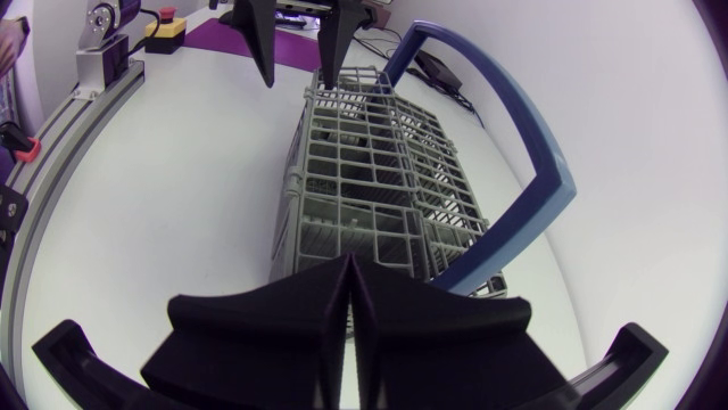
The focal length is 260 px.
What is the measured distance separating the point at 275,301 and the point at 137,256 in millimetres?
209

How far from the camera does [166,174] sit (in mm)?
224

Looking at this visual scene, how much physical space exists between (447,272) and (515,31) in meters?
0.959

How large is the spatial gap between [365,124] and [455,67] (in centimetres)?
99.6

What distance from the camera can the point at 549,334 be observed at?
0.302 meters

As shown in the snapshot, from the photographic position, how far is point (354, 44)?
0.778 m

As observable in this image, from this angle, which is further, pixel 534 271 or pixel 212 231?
pixel 534 271

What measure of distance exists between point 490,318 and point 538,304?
462 mm

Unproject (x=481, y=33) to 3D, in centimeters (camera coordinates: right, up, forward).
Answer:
(51.5, 63.6, 80.4)

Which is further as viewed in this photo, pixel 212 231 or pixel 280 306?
pixel 212 231

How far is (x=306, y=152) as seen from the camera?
0.150 m

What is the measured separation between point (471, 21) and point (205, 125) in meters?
1.119

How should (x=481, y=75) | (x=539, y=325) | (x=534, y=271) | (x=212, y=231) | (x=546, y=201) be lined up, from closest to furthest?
(x=546, y=201) → (x=212, y=231) → (x=539, y=325) → (x=534, y=271) → (x=481, y=75)

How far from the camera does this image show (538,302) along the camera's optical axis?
34.2 cm

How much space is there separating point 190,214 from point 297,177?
0.496 ft

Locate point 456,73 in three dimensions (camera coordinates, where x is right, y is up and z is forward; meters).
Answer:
(0.437, 0.501, 0.952)

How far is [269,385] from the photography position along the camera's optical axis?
31mm

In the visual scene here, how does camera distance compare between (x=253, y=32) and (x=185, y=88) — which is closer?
(x=253, y=32)

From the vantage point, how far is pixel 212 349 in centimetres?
3.5

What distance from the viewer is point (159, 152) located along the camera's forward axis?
23.5cm

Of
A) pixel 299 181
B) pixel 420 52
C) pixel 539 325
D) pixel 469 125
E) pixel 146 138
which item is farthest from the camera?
pixel 420 52

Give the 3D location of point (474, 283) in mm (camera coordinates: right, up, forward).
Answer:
(51, -38, 95)

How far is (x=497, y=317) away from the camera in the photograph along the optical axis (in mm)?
36
